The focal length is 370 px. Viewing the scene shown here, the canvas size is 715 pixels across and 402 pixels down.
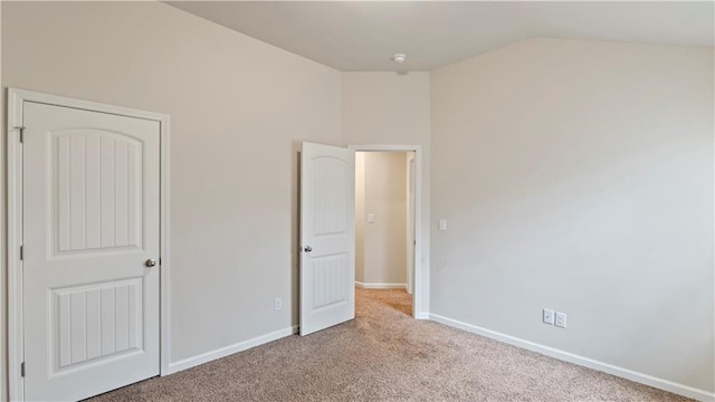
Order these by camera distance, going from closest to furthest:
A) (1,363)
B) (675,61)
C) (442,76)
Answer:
(1,363)
(675,61)
(442,76)

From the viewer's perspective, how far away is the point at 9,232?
210 centimetres

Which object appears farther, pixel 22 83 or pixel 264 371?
pixel 264 371

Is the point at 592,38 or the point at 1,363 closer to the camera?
the point at 1,363

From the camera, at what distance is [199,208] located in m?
2.92

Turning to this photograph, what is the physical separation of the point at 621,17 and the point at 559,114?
32.6 inches

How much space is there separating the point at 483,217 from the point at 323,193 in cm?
160

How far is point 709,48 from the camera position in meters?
2.47

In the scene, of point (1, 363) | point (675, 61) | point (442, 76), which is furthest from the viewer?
point (442, 76)

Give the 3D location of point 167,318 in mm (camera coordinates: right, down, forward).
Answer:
(-1428, 884, 2748)

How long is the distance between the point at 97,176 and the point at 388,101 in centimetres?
280

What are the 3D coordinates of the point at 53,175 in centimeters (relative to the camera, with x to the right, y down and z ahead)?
(-187, -15, 225)

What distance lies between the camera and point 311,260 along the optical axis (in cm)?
364

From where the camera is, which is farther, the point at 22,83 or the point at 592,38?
the point at 592,38

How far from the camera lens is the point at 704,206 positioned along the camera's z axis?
2473 millimetres

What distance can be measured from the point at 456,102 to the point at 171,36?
8.70ft

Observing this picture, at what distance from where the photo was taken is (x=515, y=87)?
11.0 ft

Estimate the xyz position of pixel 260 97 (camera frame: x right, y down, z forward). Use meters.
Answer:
(-0.88, -0.94, 3.34)

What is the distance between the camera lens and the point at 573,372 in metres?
2.84

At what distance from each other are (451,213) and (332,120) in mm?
1636

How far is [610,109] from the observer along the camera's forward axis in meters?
2.82

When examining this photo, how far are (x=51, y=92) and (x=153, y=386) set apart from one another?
6.72ft

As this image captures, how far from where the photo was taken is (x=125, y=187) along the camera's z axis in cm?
254
